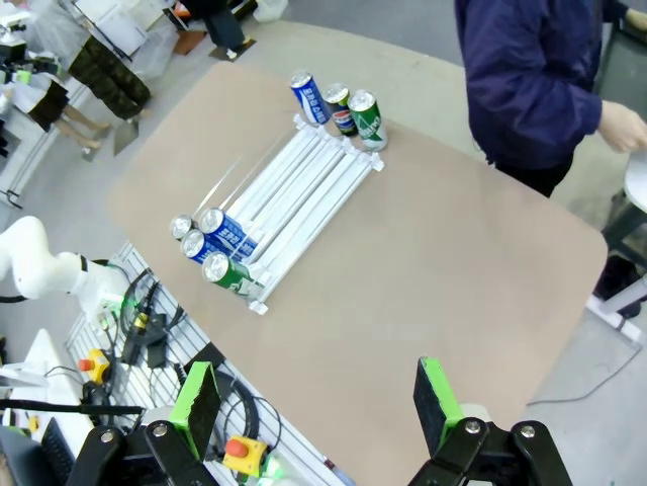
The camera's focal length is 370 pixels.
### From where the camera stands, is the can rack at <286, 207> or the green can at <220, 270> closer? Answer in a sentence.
Of the can rack at <286, 207> and the green can at <220, 270>, nearest the camera position is the green can.

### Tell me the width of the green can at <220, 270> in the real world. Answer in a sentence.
The true width of the green can at <220, 270> is 5 cm.

